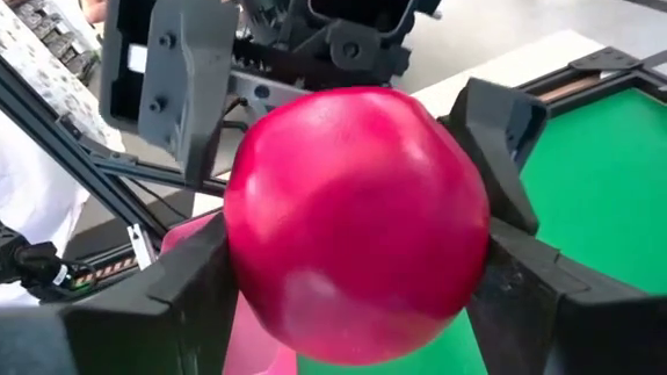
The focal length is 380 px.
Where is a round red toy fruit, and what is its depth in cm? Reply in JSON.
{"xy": [356, 206], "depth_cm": 7.4}
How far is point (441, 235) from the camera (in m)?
0.075
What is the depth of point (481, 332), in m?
0.073
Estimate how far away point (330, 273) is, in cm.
7.7
